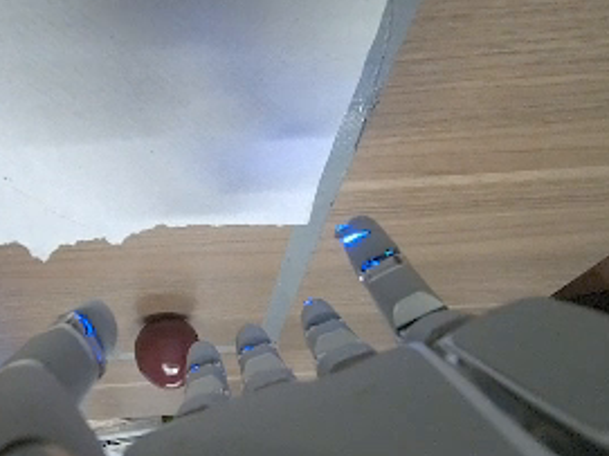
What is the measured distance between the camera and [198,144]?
223mm

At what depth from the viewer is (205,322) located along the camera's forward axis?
0.40 metres

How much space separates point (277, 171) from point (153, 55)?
0.09m

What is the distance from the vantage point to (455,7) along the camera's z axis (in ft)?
0.64

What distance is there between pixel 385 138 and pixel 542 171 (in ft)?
0.32

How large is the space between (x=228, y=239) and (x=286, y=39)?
13.4 cm

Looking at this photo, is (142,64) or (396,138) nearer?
(142,64)

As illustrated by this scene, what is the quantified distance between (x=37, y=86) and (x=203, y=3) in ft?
0.23

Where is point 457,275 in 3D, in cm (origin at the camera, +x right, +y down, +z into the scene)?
(10.3, 3.3, 39.8)

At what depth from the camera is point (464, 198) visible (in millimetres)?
308

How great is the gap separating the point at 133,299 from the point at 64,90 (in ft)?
0.63

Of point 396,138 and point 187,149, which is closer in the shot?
point 187,149

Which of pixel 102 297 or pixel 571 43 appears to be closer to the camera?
pixel 571 43

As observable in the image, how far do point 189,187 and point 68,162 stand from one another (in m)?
0.06

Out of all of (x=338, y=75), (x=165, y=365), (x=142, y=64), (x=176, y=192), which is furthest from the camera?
(x=165, y=365)

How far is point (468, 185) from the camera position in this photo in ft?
0.97

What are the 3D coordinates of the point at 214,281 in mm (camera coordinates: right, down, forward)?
(-64, 35, 343)

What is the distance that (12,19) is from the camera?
0.501 ft

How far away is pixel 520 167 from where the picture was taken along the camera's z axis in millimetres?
291

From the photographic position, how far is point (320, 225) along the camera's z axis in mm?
302

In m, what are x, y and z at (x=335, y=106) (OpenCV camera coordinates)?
(0.011, -0.047, 0.223)

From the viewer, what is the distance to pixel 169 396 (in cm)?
58.3

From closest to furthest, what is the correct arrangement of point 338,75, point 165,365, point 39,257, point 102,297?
point 338,75, point 39,257, point 102,297, point 165,365
